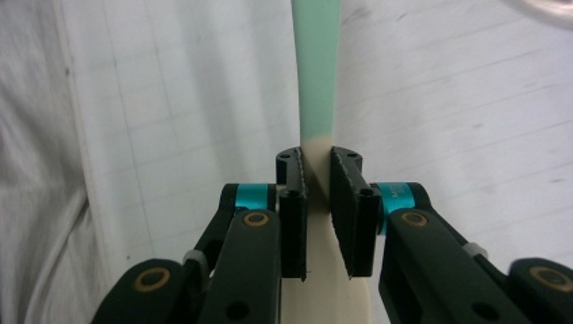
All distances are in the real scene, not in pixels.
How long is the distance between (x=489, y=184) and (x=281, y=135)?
0.341 feet

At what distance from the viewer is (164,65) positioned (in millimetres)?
157

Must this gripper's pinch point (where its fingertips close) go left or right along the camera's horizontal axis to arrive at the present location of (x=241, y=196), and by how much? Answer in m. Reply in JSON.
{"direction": "left", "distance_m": 0.022}

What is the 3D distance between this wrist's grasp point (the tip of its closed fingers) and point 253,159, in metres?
0.044

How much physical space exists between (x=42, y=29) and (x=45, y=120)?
79 millimetres

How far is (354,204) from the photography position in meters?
0.074

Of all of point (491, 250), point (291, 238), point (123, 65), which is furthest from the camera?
point (123, 65)

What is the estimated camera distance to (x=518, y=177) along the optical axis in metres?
0.141

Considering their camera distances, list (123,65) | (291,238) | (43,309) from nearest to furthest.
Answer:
1. (291,238)
2. (123,65)
3. (43,309)

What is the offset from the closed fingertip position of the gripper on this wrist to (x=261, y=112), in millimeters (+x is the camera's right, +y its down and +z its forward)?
(-21, -32, 39)

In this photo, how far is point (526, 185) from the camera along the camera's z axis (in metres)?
0.140

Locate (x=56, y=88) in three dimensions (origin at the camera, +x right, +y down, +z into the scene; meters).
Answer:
(-0.193, -0.062, 0.245)

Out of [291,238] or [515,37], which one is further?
[515,37]

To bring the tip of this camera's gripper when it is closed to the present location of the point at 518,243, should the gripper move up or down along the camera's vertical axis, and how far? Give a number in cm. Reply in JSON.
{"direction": "down", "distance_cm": 3.2}

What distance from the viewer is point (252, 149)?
0.149 metres

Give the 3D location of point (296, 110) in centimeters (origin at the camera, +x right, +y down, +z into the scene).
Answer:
(0.5, -2.7, 15.1)

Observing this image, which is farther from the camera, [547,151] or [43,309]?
[43,309]

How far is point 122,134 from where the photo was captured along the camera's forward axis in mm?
152

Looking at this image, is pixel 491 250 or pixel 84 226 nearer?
pixel 491 250

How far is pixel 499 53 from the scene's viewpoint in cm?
15.0

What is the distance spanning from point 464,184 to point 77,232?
0.926 feet

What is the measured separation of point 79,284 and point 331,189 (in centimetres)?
24.4

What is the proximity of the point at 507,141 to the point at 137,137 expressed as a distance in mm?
187

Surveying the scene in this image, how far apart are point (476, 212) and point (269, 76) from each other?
4.81 inches

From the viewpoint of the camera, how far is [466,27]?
0.502ft

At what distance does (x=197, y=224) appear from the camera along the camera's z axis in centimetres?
14.4

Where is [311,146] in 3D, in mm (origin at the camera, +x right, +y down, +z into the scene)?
(9, -5, 99)
